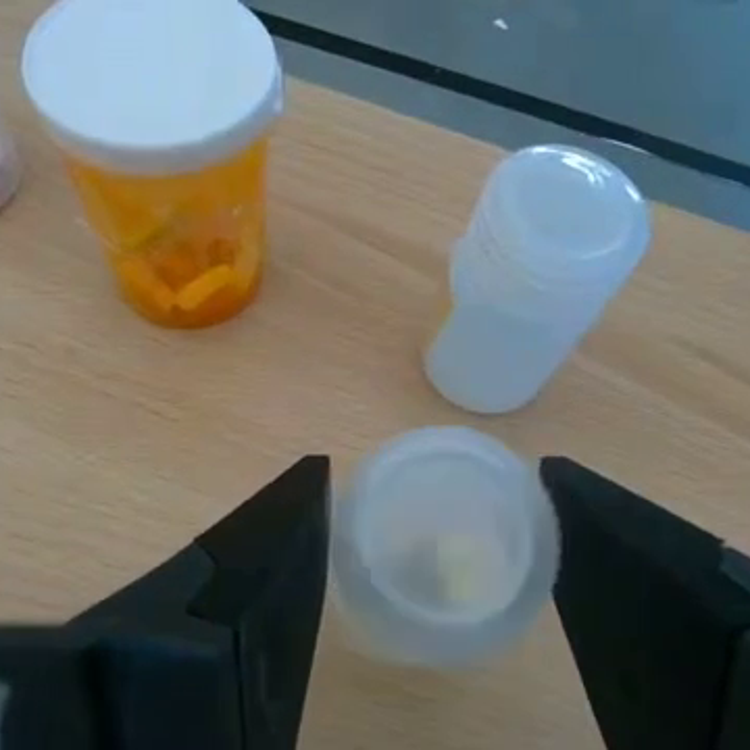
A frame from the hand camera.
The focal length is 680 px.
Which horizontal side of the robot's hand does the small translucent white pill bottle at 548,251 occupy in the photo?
right
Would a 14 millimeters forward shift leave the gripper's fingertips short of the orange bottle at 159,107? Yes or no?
yes
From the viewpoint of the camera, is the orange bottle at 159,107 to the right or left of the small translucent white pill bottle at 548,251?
left
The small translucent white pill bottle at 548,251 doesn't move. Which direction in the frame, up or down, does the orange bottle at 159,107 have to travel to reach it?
down
